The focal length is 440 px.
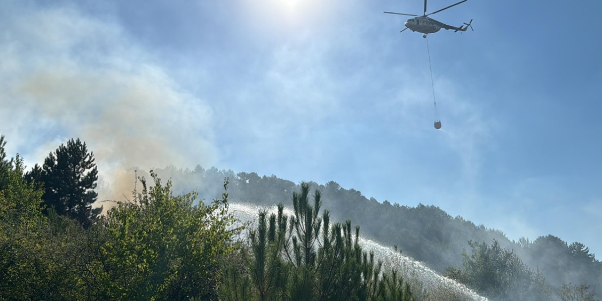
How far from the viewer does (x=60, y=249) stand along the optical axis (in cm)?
1599

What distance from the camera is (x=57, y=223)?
3007cm

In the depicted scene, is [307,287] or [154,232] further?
[154,232]

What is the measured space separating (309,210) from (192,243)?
15.1 ft

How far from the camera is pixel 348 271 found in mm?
13534

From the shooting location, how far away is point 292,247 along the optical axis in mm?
14398

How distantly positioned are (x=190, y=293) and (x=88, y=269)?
3.65 meters

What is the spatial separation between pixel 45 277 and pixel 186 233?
5.00 meters

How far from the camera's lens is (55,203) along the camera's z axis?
39.8 meters

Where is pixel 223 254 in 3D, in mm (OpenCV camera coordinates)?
(-2877, 3869, 16304)

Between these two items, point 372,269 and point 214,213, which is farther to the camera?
point 214,213

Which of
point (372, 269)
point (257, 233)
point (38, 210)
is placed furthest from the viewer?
point (38, 210)

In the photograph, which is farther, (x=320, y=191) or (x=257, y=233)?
(x=320, y=191)

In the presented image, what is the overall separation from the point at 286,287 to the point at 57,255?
30.6 feet

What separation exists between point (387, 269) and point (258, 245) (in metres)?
29.5

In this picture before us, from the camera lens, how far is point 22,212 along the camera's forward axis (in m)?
27.9

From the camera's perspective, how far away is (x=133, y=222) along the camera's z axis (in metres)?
16.4

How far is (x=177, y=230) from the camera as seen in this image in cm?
1624

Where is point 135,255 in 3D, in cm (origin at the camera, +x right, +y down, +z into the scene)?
(-551, 349, 1460)

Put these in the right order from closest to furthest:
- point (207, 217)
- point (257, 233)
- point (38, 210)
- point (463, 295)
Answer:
point (257, 233) < point (207, 217) < point (38, 210) < point (463, 295)

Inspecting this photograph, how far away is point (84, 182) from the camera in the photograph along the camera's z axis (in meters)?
41.6

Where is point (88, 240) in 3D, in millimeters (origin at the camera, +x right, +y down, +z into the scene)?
(-8174, 3466, 16813)

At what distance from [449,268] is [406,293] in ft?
227
